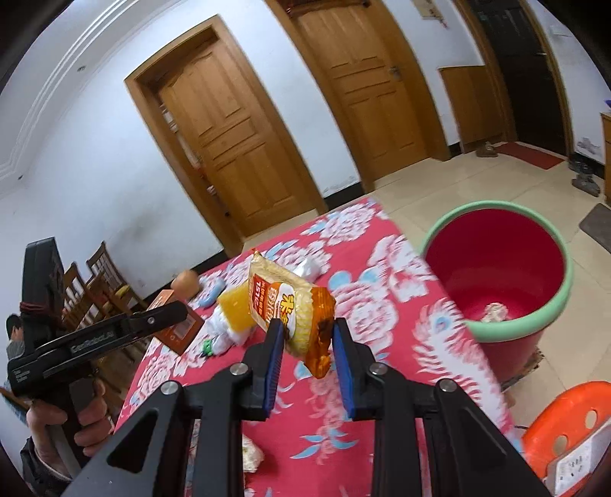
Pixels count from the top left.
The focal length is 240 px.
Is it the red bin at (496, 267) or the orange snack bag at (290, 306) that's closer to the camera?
the orange snack bag

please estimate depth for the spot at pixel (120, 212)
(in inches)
around 65.4 inches

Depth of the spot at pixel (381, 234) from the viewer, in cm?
around 36.0 centimeters

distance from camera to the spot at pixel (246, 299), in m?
around 0.264 meters

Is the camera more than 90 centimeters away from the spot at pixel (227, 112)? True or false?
true

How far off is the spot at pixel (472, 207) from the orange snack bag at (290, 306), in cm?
around 36.0 centimeters

